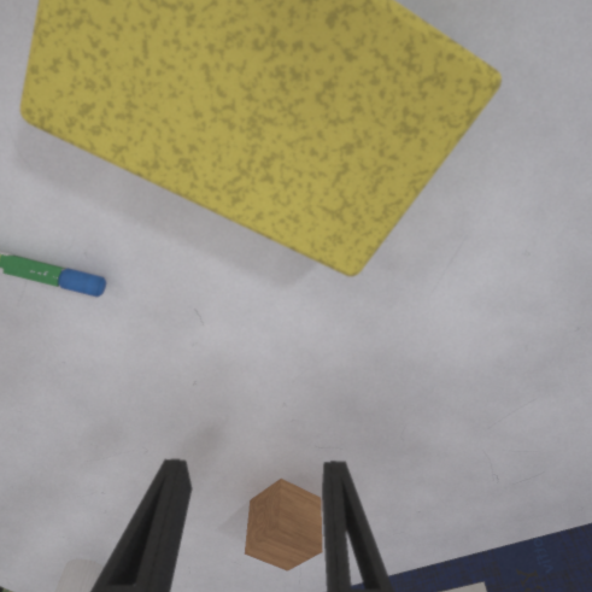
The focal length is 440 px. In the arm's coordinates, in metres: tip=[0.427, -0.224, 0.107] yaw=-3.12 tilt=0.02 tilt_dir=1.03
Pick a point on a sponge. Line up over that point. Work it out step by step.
Sponge: pixel (251, 85)
Going straight down, the gripper lands at: (269, 329)
Gap right in the image ≈ 0.000 m
Gap up in the image ≈ 0.089 m
Image right, in the arm's axes = (cos(yaw), sin(yaw)) = (cos(-3.12), sin(-3.12)) = (-1.000, -0.022)
Image up, in the arm's axes = (-sin(yaw), cos(yaw)) = (0.022, -1.000)
Move = gap right × image right + gap up × image up = 0.000 × (-1.000, -0.022) + 0.089 × (0.022, -1.000) = (0.002, -0.089) m
Goal = tip + move = (0.427, -0.224) + (0.002, -0.089) = (0.429, -0.313) m
Length of the move = √(0.002² + (-0.089)²) = 0.089 m
Lined up before moving (within 0.02 m)? 0.089 ≥ 0.02, so no
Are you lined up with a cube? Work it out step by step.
Cube: pixel (285, 526)
Going straight down, the gripper lands at: (269, 329)
Gap right in the image ≈ 0.006 m
Gap up in the image ≈ -0.096 m
Image right, in the arm's axes = (cos(yaw), sin(yaw)) = (cos(-3.12), sin(-3.12)) = (-1.000, -0.022)
Image up, in the arm's axes = (-sin(yaw), cos(yaw)) = (0.022, -1.000)
Move = gap right × image right + gap up × image up = 0.006 × (-1.000, -0.022) + (-0.096) × (0.022, -1.000) = (-0.008, 0.096) m
Goal = tip + move = (0.427, -0.224) + (-0.008, 0.096) = (0.419, -0.128) m
Length of the move = √((-0.008)² + 0.096²) = 0.096 m
Lined up (within 0.02 m)? 0.096 ≥ 0.02, so no
